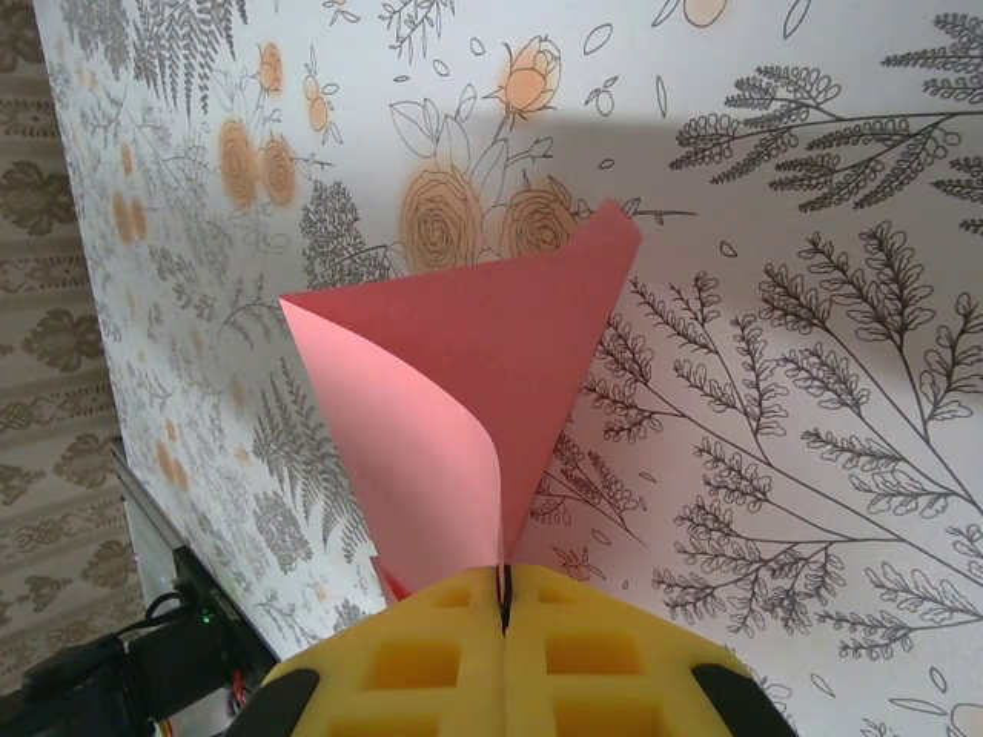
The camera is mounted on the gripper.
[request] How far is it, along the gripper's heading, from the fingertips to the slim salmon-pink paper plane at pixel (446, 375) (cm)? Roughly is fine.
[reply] 3
